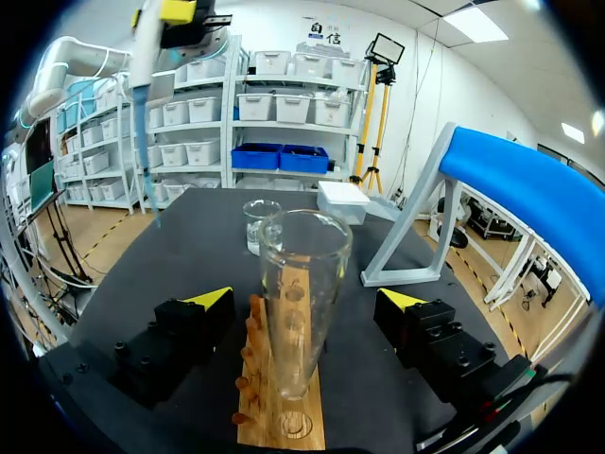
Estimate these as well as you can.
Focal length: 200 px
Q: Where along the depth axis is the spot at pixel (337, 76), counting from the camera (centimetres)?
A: 136.0 centimetres
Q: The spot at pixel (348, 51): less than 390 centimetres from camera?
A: Yes
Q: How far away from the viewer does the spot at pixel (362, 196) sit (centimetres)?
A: 48.2 centimetres
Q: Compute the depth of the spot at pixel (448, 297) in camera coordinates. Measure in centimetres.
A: 27.5 centimetres
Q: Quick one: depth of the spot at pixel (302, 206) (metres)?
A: 0.542 metres
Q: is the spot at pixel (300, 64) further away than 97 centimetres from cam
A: Yes
